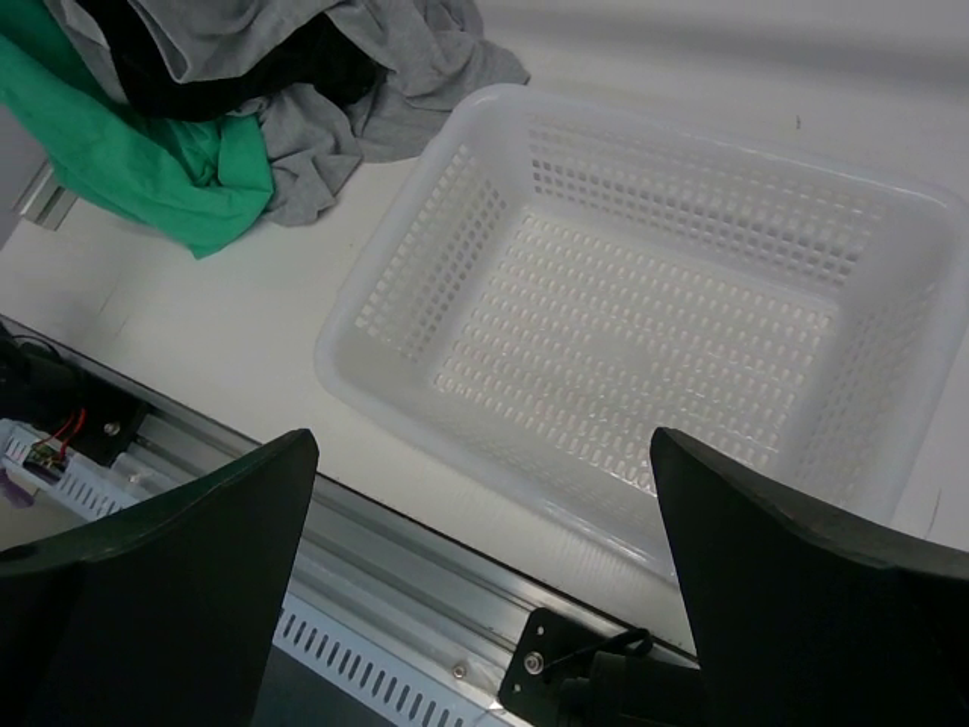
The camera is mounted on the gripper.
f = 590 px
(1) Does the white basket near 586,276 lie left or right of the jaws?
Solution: right
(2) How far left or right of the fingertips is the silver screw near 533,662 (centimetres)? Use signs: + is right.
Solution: 3.3
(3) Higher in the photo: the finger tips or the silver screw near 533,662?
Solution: the finger tips
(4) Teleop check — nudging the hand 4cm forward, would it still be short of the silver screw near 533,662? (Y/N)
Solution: N
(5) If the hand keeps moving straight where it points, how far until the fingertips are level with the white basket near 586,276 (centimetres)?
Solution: 28.7
